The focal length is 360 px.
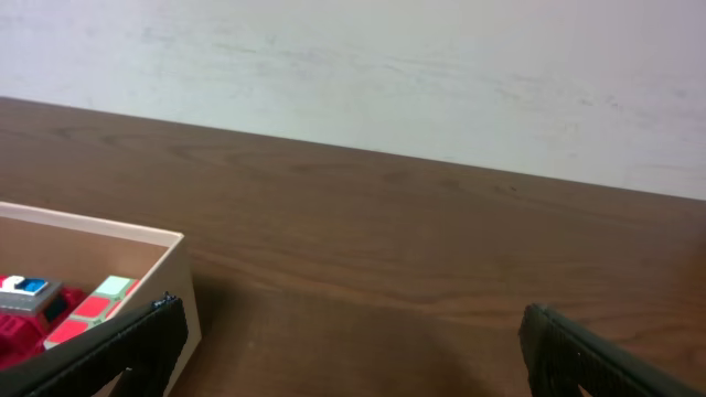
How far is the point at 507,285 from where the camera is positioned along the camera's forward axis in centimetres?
36.1

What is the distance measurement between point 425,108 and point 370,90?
90 millimetres

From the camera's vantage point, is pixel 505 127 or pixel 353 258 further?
pixel 505 127

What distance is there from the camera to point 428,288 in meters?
0.346

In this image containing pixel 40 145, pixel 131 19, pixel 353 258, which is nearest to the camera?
pixel 353 258

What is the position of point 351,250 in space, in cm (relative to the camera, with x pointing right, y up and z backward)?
(0.2, -5.7, -38.2)

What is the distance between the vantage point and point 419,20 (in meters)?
0.499

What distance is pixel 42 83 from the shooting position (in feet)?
2.077

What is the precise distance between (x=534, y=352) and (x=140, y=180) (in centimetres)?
49.1

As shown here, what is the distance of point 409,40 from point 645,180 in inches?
17.36

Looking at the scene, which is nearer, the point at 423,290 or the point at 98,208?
the point at 423,290

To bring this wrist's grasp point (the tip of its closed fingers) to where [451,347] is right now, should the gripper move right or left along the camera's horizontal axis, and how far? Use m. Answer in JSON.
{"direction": "right", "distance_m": 0.083}

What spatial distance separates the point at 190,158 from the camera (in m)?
0.524

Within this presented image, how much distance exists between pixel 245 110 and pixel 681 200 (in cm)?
72.4

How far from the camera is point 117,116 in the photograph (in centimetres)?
63.1

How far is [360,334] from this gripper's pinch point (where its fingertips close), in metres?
0.214

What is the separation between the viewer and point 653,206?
54.1 centimetres

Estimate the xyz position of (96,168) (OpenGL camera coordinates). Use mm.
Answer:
(-337, 38, -473)

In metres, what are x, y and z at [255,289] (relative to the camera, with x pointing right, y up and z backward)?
(-0.085, -0.084, -0.323)

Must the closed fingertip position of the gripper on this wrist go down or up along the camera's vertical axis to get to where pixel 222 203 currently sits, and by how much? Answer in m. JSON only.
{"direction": "up", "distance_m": 0.027}

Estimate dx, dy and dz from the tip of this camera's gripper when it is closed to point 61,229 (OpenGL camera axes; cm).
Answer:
(-18.5, 1.4, -13.2)

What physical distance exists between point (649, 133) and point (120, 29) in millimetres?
834

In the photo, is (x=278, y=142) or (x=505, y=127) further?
(x=278, y=142)

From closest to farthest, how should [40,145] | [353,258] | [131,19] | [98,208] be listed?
[353,258] → [98,208] → [40,145] → [131,19]

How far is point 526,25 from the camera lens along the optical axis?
1.592 feet

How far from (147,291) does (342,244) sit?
8.79 inches

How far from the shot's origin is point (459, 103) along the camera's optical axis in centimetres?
54.8
